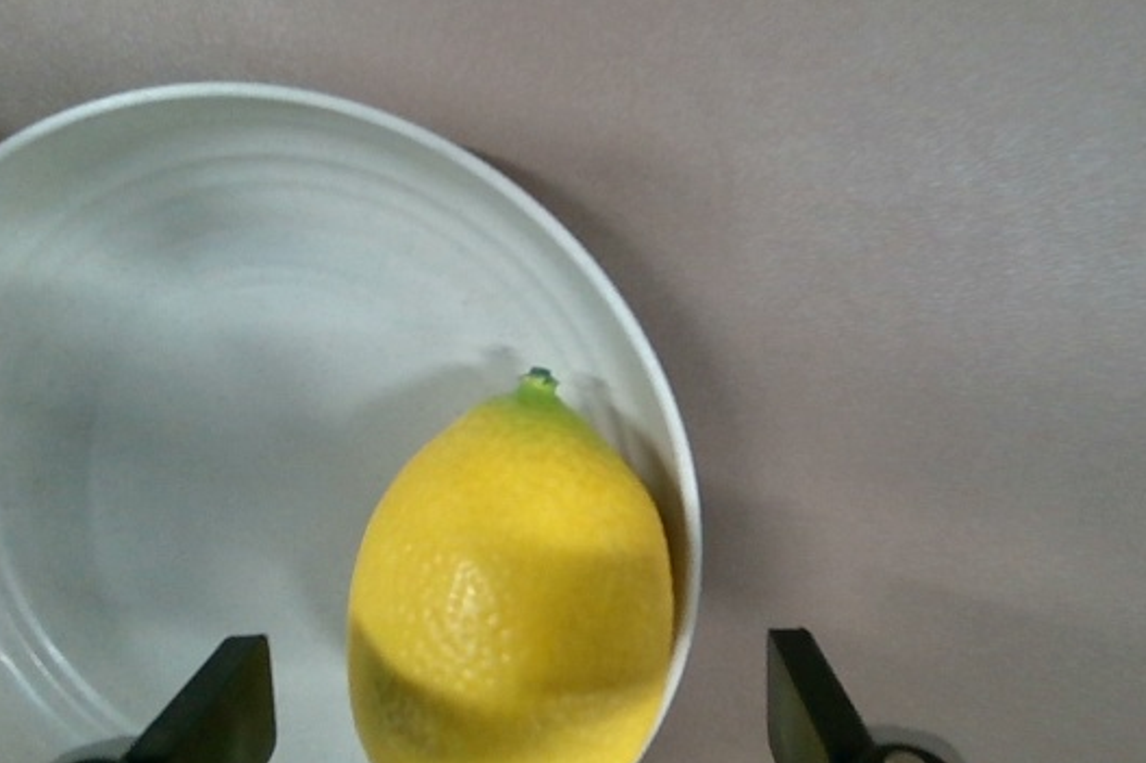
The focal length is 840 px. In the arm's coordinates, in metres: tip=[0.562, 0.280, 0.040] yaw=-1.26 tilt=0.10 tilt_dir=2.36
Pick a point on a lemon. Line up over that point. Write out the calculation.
Lemon: at (514, 635)
Where the gripper would land: (521, 644)
Gap right in the picture ~ 0.001 m
Gap up in the picture ~ 0.012 m
Picture right, in the arm's axes = (cos(yaw), sin(yaw)) = (cos(-1.26), sin(-1.26)) = (0.306, -0.952)
Picture up, in the arm's axes = (-sin(yaw), cos(yaw)) = (0.952, 0.306)
Move = gap right * picture right + gap up * picture up = 0.001 * (0.306, -0.952) + 0.012 * (0.952, 0.306) = (0.012, 0.003) m
Goal = tip + move = (0.562, 0.280) + (0.012, 0.003) = (0.574, 0.283) m
Length of the move = sqrt(0.012**2 + 0.003**2) = 0.012 m
Lined up to begin with (within 0.02 m)? 0.012 < 0.02, so yes
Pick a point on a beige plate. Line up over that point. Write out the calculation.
Beige plate: at (116, 248)
Where the gripper would land: (521, 644)
Gap right in the picture ~ -0.097 m
Gap up in the picture ~ 0.076 m
Picture right, in the arm's axes = (cos(yaw), sin(yaw)) = (cos(-1.26), sin(-1.26)) = (0.306, -0.952)
Picture up, in the arm's axes = (-sin(yaw), cos(yaw)) = (0.952, 0.306)
Move = gap right * picture right + gap up * picture up = -0.097 * (0.306, -0.952) + 0.076 * (0.952, 0.306) = (0.043, 0.116) m
Goal = tip + move = (0.562, 0.280) + (0.043, 0.116) = (0.605, 0.396) m
Length of the move = sqrt(0.043**2 + 0.116**2) = 0.124 m
Lined up to begin with (within 0.02 m)? 0.124 >= 0.02, so no
